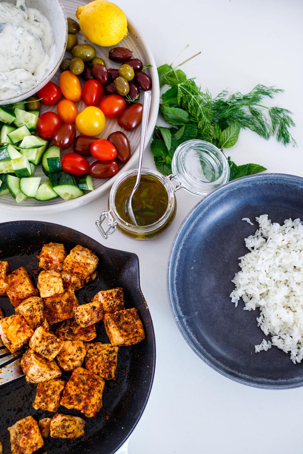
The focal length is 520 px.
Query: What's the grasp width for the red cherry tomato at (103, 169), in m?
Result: I'd put it at 0.020 metres.
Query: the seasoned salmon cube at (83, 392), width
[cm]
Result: Looks like 4.3 centimetres.
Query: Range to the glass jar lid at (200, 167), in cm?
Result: Estimated at 62.4 centimetres.
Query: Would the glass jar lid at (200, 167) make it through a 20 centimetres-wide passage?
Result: yes
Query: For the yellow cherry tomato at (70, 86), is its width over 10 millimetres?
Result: yes
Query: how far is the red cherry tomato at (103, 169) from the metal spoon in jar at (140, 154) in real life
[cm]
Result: My estimate is 5.3 centimetres.
